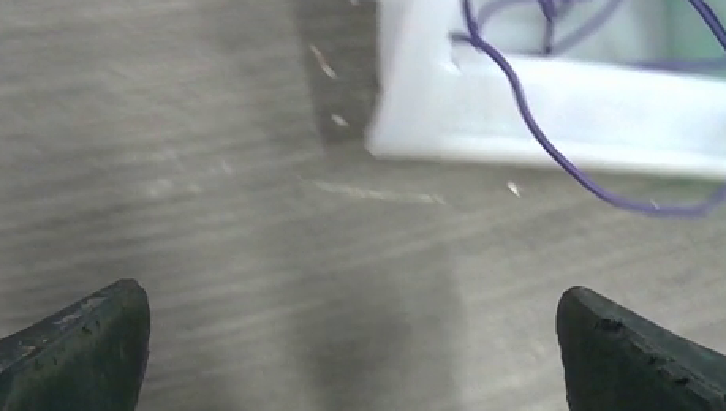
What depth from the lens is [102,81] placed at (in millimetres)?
178

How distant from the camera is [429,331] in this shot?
0.189 m

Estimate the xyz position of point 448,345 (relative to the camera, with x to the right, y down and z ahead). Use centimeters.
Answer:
(2.4, 3.9, 18.9)

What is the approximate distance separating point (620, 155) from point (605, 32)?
0.200 feet

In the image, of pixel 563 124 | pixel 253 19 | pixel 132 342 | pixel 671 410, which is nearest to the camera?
pixel 671 410

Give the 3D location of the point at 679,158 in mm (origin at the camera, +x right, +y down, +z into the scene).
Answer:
(82, -12, 178)

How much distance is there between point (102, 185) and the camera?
17.4 centimetres

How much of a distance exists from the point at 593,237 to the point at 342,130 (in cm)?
8.3

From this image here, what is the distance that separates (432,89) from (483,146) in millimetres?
21

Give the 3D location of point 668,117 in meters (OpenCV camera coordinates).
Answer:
(0.077, -0.022, 0.172)

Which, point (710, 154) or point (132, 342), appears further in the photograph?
point (710, 154)

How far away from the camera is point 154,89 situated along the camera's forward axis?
18.1cm

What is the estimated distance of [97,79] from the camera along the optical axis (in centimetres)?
17.8

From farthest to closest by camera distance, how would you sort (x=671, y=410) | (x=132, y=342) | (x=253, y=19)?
(x=253, y=19)
(x=132, y=342)
(x=671, y=410)

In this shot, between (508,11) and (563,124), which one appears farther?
(508,11)

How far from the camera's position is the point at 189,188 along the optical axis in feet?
0.587

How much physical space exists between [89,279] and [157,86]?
0.053 metres

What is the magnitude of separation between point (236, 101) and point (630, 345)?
0.121 meters

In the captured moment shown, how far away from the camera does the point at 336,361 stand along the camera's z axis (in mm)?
180

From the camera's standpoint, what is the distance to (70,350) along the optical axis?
0.108 meters

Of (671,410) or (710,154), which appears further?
(710,154)

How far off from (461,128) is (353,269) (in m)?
0.051

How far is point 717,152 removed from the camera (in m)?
0.179
